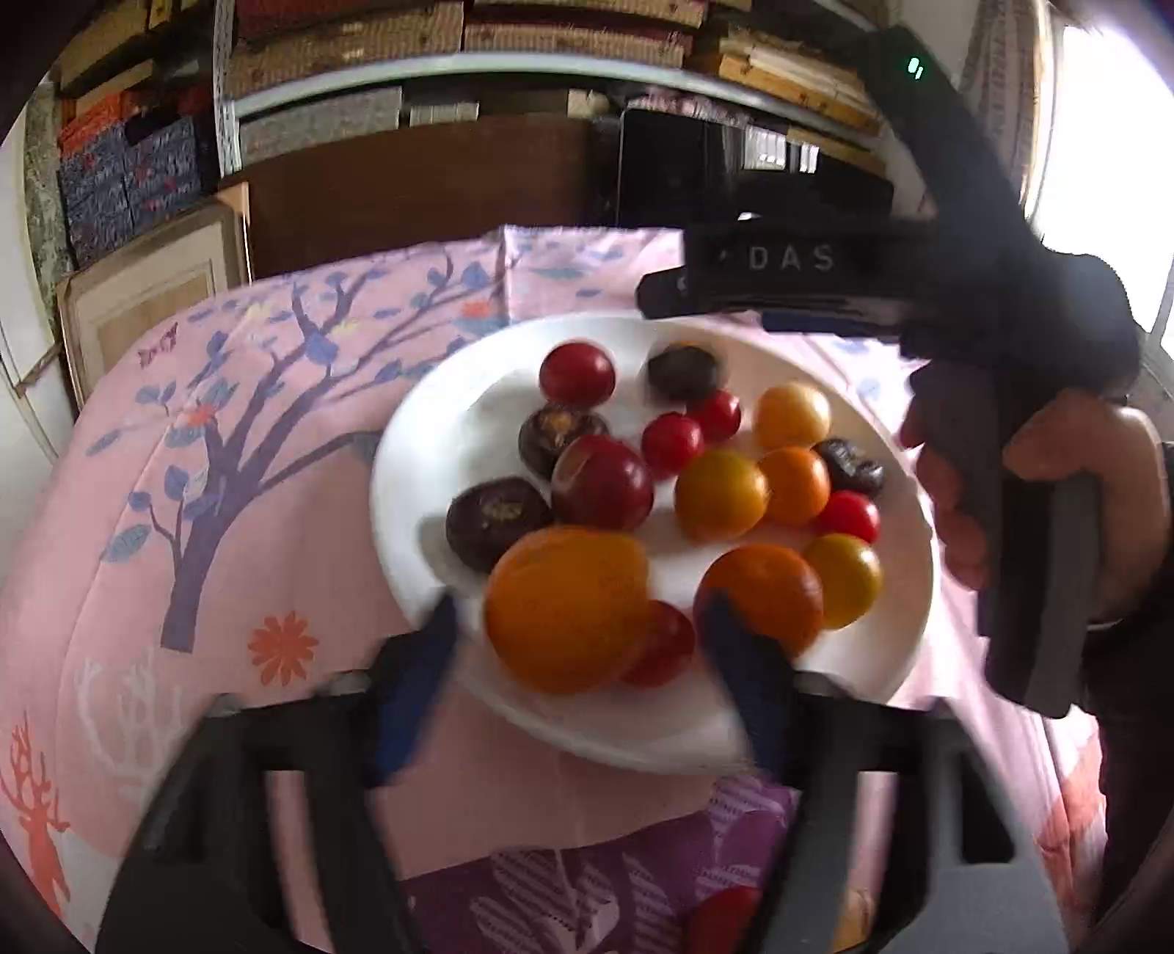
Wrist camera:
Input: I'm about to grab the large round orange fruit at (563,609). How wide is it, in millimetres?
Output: 46 millimetres wide.
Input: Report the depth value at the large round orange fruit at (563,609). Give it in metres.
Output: Around 0.110 metres.
